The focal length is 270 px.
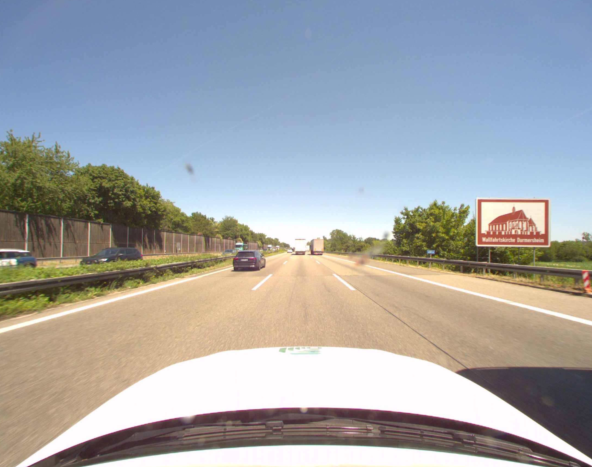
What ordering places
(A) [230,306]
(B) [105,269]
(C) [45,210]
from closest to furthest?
(A) [230,306]
(B) [105,269]
(C) [45,210]

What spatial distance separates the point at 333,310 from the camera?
641 cm

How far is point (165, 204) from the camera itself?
59562 millimetres

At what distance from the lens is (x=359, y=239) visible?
230 feet

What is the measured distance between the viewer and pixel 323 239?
211ft

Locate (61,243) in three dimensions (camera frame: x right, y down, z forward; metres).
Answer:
(-27.92, 1.26, 31.69)

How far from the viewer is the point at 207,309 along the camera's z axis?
6.71m

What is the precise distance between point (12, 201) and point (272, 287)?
3314 cm

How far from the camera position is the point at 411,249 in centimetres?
3294

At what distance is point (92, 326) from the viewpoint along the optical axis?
17.5 feet

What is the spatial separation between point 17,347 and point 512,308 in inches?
394

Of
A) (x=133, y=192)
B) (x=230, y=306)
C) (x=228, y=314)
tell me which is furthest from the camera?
(x=133, y=192)

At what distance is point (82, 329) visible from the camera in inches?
202

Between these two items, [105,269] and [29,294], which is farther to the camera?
[105,269]

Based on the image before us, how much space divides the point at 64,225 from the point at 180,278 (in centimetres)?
2777

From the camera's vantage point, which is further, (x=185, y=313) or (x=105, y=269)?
(x=105, y=269)

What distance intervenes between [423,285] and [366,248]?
162ft

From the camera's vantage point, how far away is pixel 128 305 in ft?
23.9

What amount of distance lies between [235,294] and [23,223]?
105 feet

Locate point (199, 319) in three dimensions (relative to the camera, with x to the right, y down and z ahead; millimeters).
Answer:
(-2081, 1845, 5621)

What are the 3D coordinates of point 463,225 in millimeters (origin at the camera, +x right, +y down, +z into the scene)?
(17081, -767, 27109)

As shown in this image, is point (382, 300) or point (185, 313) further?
point (382, 300)

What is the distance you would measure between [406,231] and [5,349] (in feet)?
124
